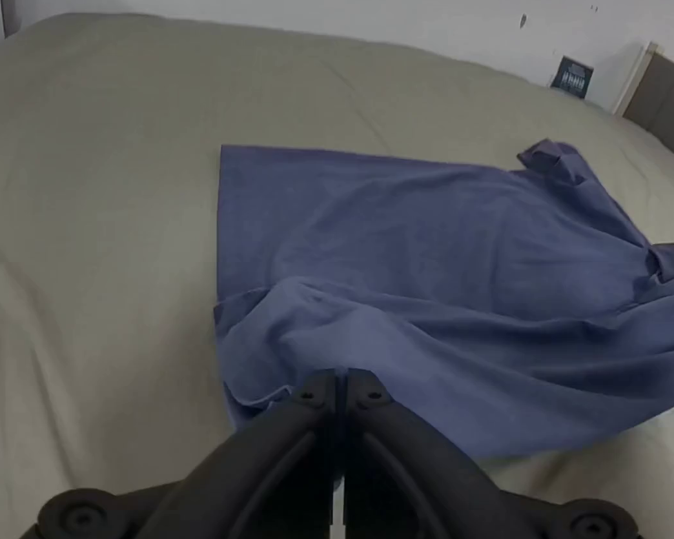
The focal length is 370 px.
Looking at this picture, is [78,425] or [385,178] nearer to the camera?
[78,425]

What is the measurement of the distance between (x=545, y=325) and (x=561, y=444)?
3.85 inches

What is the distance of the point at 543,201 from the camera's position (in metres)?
0.413

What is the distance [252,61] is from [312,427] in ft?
2.105

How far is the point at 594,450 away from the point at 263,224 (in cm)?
33.4

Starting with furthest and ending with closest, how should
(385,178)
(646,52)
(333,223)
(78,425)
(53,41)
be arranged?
(646,52)
(53,41)
(385,178)
(333,223)
(78,425)

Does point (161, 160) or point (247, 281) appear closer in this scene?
point (247, 281)

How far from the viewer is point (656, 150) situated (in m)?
0.813

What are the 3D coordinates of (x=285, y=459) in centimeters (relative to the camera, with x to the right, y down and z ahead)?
(-1.1, 4.1, 7.3)

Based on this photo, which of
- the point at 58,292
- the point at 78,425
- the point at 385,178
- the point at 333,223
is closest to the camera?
the point at 78,425

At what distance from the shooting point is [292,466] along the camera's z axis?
0.243 feet

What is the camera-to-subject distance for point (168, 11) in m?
0.760

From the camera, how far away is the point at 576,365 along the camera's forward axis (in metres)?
0.244

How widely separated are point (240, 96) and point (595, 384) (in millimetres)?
525

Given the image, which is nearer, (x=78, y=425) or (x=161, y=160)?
(x=78, y=425)

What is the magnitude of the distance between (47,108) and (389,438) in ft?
1.795

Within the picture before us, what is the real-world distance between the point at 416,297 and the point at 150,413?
0.666 ft

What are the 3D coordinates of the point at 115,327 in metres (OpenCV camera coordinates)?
(-0.151, 0.044, 0.222)

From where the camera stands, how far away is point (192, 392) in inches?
8.25

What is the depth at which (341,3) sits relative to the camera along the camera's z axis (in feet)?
2.667

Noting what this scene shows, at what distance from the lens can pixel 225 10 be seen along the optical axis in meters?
0.788

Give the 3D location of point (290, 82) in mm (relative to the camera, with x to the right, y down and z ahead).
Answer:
(-76, -292, 521)

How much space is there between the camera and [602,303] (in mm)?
306
